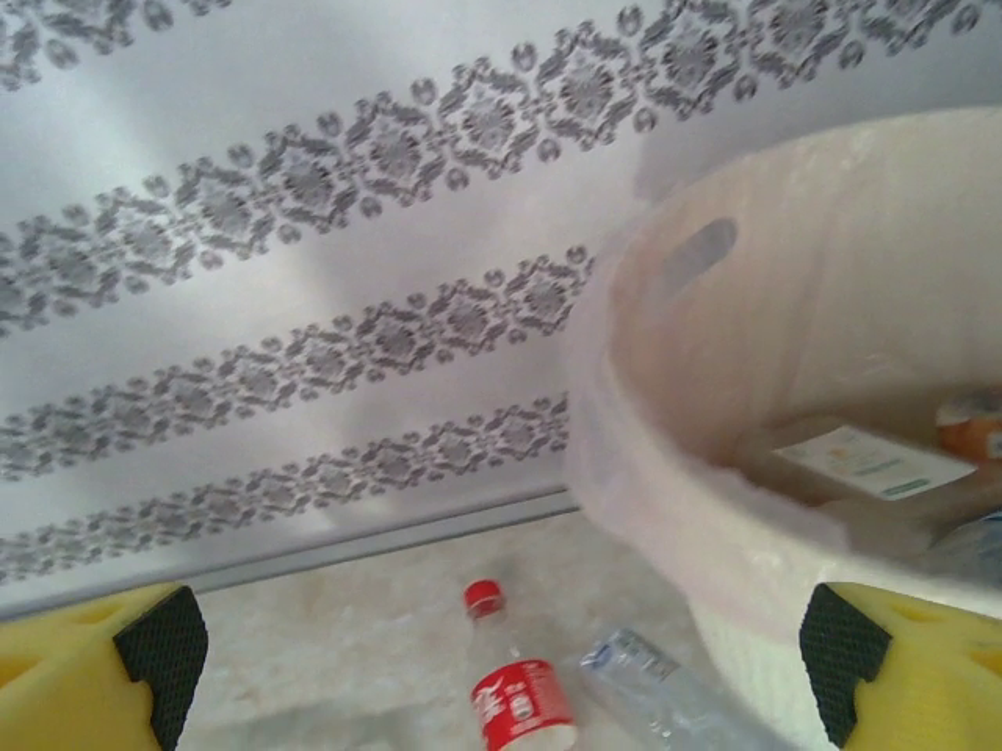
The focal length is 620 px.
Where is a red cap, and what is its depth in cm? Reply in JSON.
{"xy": [486, 598], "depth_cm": 47.7}
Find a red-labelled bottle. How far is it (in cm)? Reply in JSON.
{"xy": [520, 703], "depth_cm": 39.5}
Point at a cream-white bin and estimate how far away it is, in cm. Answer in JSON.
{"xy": [850, 304], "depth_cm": 37.4}
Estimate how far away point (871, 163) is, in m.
0.316
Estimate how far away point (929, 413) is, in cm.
39.6
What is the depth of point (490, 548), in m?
0.557
